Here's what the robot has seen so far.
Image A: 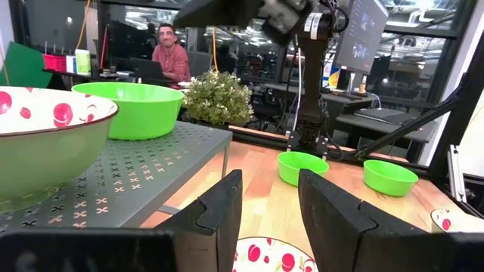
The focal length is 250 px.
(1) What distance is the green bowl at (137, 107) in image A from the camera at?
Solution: approx. 10.8 inches
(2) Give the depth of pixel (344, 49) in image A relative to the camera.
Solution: approx. 42.2 inches
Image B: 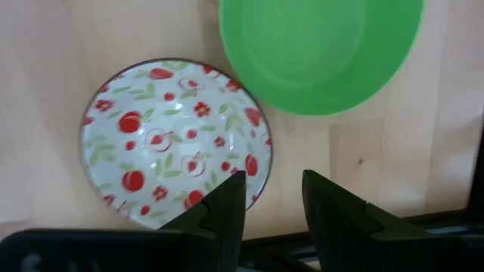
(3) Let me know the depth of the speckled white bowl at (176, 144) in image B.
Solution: approx. 7.3 inches
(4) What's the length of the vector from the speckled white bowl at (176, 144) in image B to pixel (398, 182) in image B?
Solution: approx. 7.7 inches
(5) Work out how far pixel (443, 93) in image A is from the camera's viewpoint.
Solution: approx. 83.9 inches
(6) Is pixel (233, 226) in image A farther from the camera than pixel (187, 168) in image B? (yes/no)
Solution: no
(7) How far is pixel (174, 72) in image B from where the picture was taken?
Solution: approx. 5.7 inches
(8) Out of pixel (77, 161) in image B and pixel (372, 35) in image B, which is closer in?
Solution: pixel (372, 35) in image B
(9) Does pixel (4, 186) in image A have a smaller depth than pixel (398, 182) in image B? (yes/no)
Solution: yes
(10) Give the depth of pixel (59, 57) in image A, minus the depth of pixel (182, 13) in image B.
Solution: 82.4 inches
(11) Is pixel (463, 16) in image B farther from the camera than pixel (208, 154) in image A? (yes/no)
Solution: no
